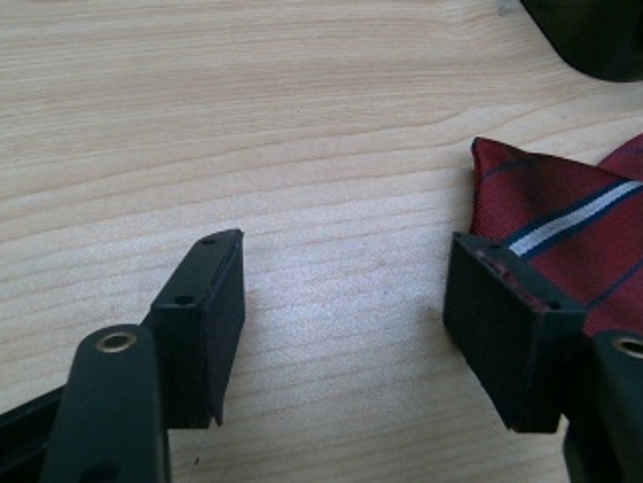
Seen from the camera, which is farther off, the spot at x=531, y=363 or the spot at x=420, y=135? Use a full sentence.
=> Comparing the spot at x=531, y=363 with the spot at x=420, y=135, the object at greater depth is the spot at x=420, y=135.
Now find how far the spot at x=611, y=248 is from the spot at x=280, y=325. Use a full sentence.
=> The real-world distance between the spot at x=280, y=325 and the spot at x=611, y=248 is approximately 0.084 meters.
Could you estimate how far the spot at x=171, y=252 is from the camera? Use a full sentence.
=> In this image, the depth of the spot at x=171, y=252 is roughly 0.117 meters.
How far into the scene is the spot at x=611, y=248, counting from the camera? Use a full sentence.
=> The image puts the spot at x=611, y=248 at a depth of 0.110 meters.
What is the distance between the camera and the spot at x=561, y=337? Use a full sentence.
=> Along the camera's viewing axis, the spot at x=561, y=337 is 0.067 meters out.
